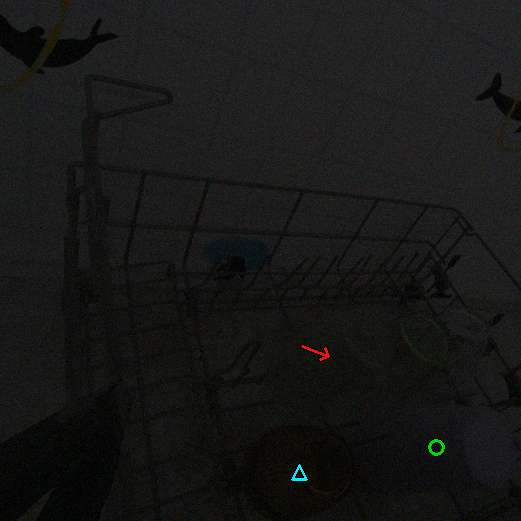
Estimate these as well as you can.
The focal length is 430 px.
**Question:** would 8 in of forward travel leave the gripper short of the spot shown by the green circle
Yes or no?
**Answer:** No.

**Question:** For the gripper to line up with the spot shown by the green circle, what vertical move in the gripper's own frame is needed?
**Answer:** 8.5 in down.

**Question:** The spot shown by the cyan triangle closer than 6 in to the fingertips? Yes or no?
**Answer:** No.

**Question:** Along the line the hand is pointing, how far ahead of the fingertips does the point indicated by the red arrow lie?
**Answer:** 8.5 in.

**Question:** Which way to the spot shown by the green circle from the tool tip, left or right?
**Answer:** Right.

